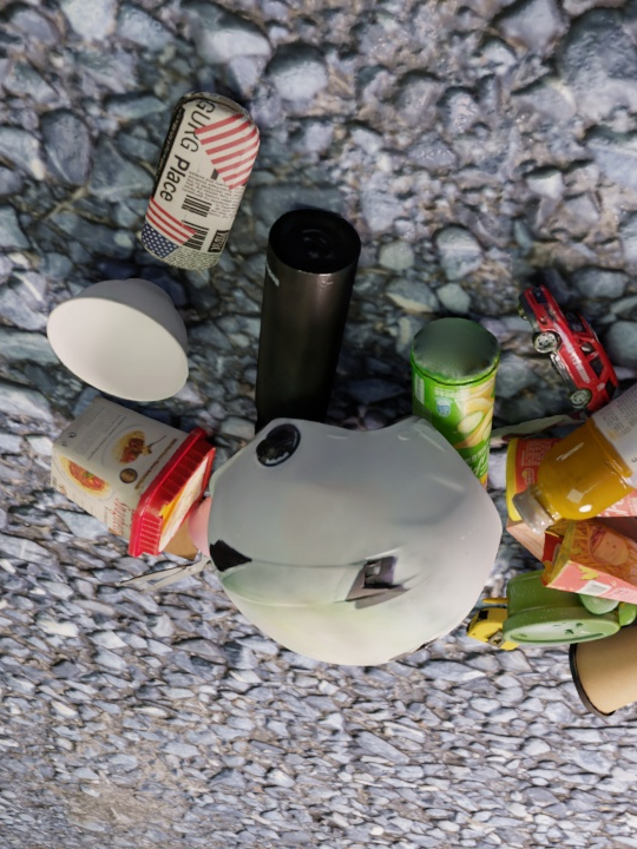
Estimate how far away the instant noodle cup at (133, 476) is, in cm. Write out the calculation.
Opposite edges: (68, 425), (181, 528)
Actual size: about 14.6 cm
Apparent size = sqrt((181 - 68)^2 + (528 - 425)^2) = 153 px
Focal length: about 1080 px
Depth = focal length * actual size / apparent size = 1080 * 14.6 / 153 = 103.1 cm
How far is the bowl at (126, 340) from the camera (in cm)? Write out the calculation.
Opposite edges: (47, 338), (187, 338)
Actual size: about 11.6 cm
Apparent size = 187 - 47 = 140 px
Depth = focal length * actual size / apparent size = 1080 * 11.6 / 140 = 89.5 cm
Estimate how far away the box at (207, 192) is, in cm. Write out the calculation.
Opposite edges: (226, 97), (175, 266)
Actual size: about 12.9 cm
Apparent size = sqrt((226 - 175)^2 + (266 - 97)^2) = 177 px
Depth = focal length * actual size / apparent size = 1080 * 12.9 / 177 = 78.7 cm
